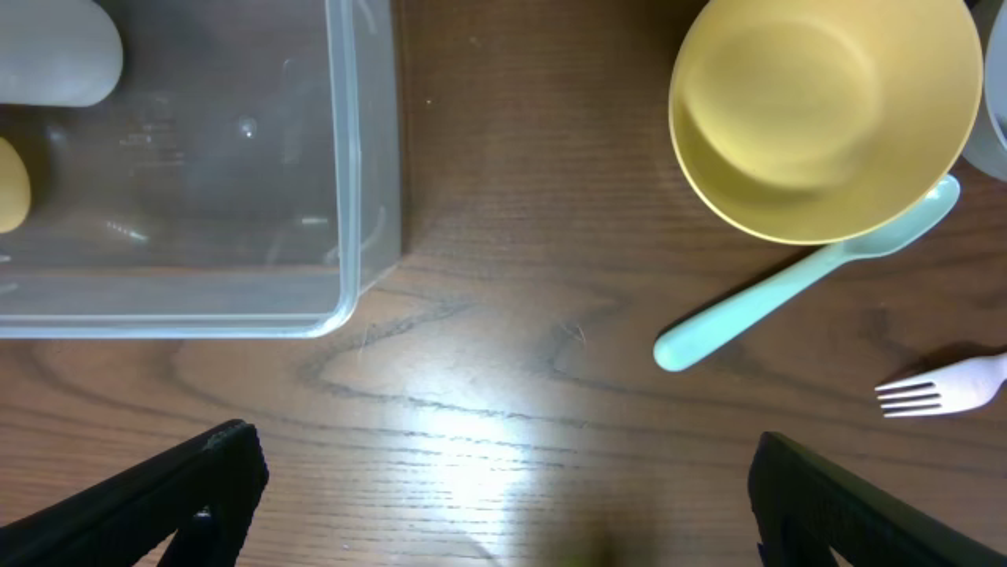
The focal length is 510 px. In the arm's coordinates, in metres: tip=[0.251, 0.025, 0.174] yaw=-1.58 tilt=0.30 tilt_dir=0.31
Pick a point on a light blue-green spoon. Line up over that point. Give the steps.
Light blue-green spoon: at (704, 333)
Where the gripper would land: (535, 297)
Error right in the image ≈ 0.089 m
Error up in the image ≈ -0.016 m
Image right, in the arm's axes = (cos(yaw), sin(yaw)) = (cos(-1.58), sin(-1.58)) = (-0.009, -1.000)
Image up, in the arm's axes = (-sin(yaw), cos(yaw)) = (1.000, -0.009)
Move = error right * image right + error up * image up = 0.089 * (-0.009, -1.000) + (-0.016) * (1.000, -0.009) = (-0.017, -0.089) m
Goal = tip + move = (0.251, 0.025) + (-0.017, -0.089) = (0.234, -0.064) m
Distance to move = sqrt((-0.017)^2 + (-0.089)^2) = 0.091 m
Lined up before the move (within 0.02 m)? 0.091 >= 0.02, so no
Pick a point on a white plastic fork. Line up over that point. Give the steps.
White plastic fork: at (955, 388)
Where the gripper would land: (535, 297)
Error right in the image ≈ 0.212 m
Error up in the image ≈ -0.040 m
Image right, in the arm's axes = (cos(yaw), sin(yaw)) = (cos(-1.58), sin(-1.58)) = (-0.009, -1.000)
Image up, in the arm's axes = (-sin(yaw), cos(yaw)) = (1.000, -0.009)
Move = error right * image right + error up * image up = 0.212 * (-0.009, -1.000) + (-0.040) * (1.000, -0.009) = (-0.042, -0.212) m
Goal = tip + move = (0.251, 0.025) + (-0.042, -0.212) = (0.209, -0.187) m
Distance to move = sqrt((-0.042)^2 + (-0.212)^2) = 0.216 m
Lined up before the move (within 0.02 m)? 0.216 >= 0.02, so no
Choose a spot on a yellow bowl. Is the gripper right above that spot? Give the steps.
Yellow bowl: at (826, 87)
Where the gripper would land: (535, 297)
Error right in the image ≈ 0.139 m
Error up in the image ≈ 0.106 m
Image right, in the arm's axes = (cos(yaw), sin(yaw)) = (cos(-1.58), sin(-1.58)) = (-0.009, -1.000)
Image up, in the arm's axes = (-sin(yaw), cos(yaw)) = (1.000, -0.009)
Move = error right * image right + error up * image up = 0.139 * (-0.009, -1.000) + 0.106 * (1.000, -0.009) = (0.105, -0.140) m
Goal = tip + move = (0.251, 0.025) + (0.105, -0.140) = (0.356, -0.115) m
Distance to move = sqrt(0.105^2 + (-0.140)^2) = 0.175 m
Lined up (within 0.02 m)? 0.175 >= 0.02, so no
